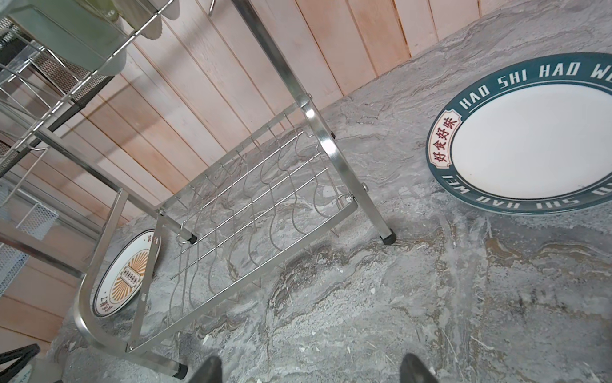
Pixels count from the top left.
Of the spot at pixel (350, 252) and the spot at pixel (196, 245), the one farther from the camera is the spot at pixel (196, 245).
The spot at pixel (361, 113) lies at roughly 50.7 centimeters from the camera.
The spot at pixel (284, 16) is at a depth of 51.8 centimeters.
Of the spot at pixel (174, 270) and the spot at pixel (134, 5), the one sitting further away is the spot at pixel (174, 270).
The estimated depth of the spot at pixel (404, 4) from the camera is 50.0 centimeters.
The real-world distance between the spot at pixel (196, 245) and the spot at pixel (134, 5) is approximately 40.3 centimeters.
